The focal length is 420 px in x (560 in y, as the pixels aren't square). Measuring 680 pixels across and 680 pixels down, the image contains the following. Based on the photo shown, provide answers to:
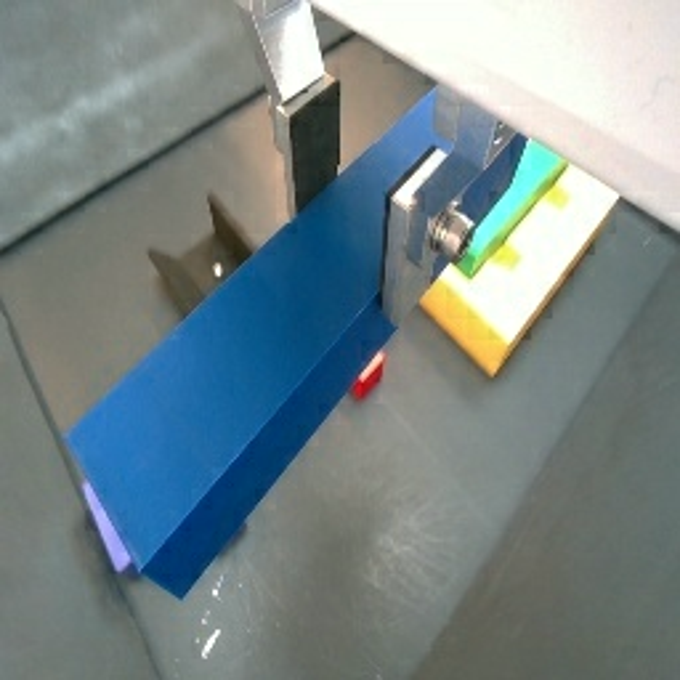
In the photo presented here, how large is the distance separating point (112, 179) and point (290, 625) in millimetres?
462

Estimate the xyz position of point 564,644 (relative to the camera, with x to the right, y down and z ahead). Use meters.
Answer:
(0.165, 0.163, 0.292)

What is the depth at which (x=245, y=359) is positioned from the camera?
117 mm

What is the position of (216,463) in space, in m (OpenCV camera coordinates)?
(-0.029, 0.023, 0.104)

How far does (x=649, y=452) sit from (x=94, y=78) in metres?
0.679

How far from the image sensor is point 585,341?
448 mm

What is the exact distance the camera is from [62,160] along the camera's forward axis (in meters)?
0.506

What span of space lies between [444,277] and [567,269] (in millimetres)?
139

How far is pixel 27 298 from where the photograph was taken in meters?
0.458

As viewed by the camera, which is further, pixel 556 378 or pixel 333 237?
pixel 556 378

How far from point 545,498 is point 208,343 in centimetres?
32.9

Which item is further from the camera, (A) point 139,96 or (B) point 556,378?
(A) point 139,96

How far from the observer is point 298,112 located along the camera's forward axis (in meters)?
0.125

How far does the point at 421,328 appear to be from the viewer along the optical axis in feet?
1.483

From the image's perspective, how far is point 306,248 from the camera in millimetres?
135

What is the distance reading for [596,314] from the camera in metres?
0.464

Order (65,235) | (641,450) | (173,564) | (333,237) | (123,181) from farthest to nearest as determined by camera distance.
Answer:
(123,181), (65,235), (641,450), (333,237), (173,564)

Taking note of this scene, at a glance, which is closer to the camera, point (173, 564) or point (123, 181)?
point (173, 564)

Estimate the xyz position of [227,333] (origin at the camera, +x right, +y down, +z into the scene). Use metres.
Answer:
(-0.031, -0.001, 0.120)

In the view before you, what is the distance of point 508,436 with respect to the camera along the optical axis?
1.312 feet

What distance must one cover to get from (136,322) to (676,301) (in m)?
0.577

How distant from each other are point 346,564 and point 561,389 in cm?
25.8

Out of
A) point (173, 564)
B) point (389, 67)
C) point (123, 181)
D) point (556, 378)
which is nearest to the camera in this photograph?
point (173, 564)
